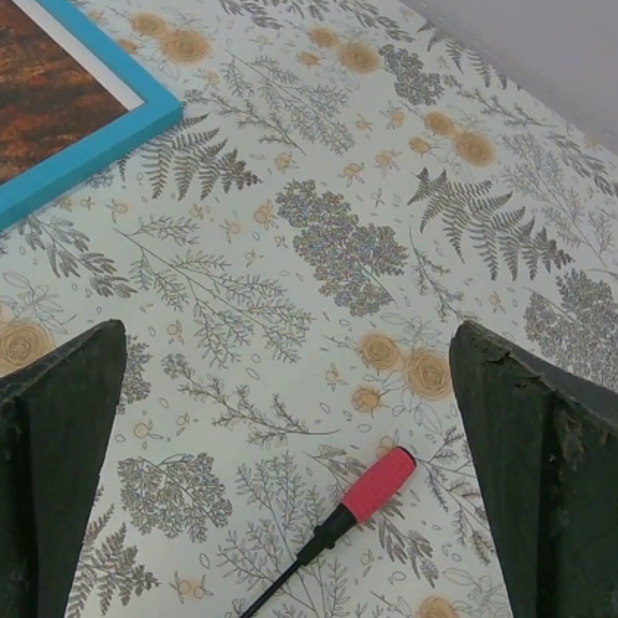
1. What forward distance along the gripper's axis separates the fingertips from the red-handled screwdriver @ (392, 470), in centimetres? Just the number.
5.2
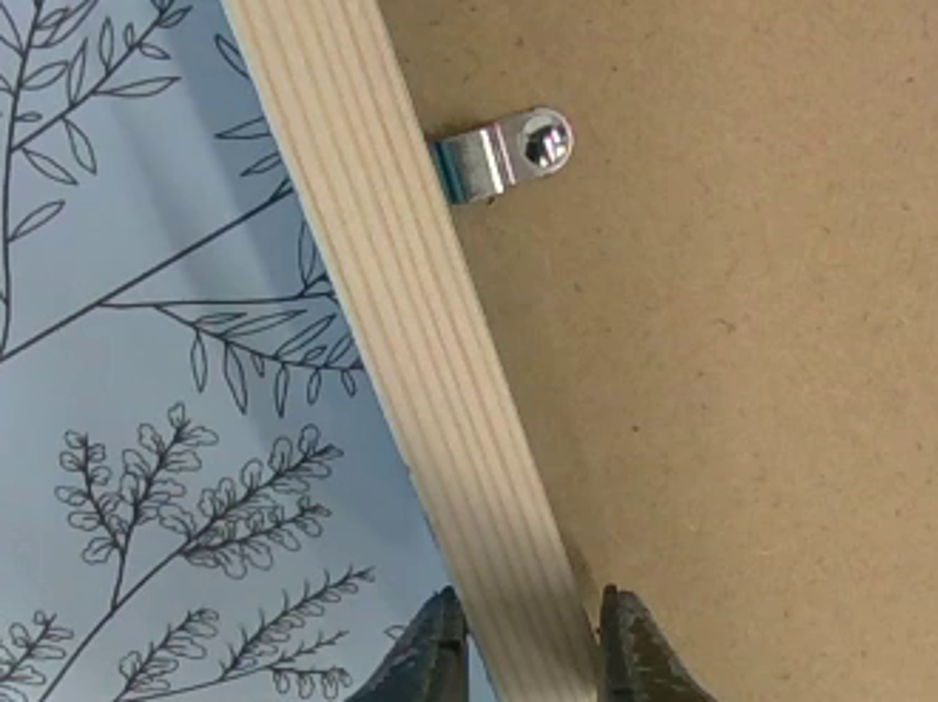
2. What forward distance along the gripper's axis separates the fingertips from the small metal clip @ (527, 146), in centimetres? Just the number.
3.2
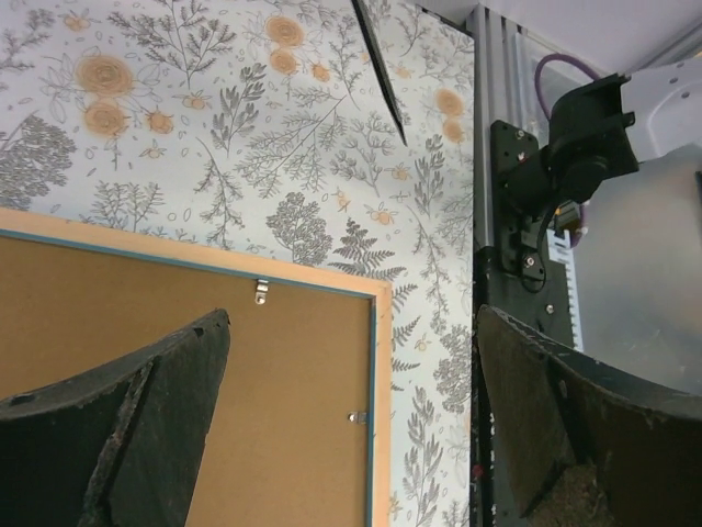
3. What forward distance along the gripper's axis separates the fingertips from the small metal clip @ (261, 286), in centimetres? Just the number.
11.9
